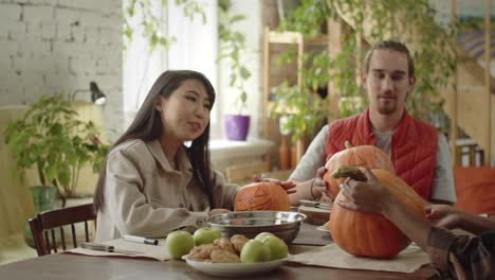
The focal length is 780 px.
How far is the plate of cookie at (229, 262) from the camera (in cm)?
173.5
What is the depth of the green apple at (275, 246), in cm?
178.3
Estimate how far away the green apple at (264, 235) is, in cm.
182.8
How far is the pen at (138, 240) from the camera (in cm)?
210.6
